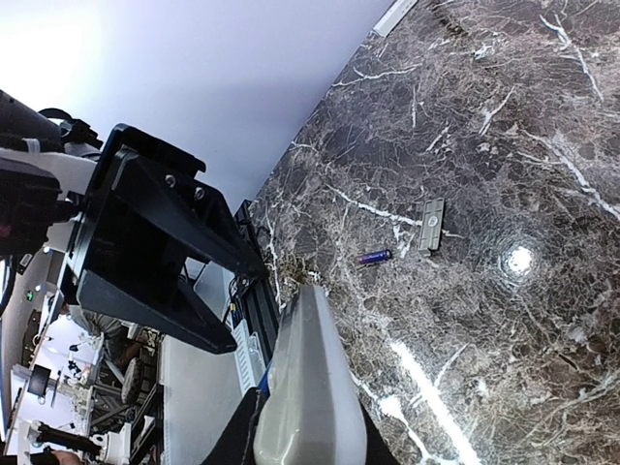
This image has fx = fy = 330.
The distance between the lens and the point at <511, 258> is 22.8 centimetres.
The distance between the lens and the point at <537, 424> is 15.6 centimetres.
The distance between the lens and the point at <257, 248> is 64.9 centimetres.
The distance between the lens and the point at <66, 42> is 53.0 centimetres.
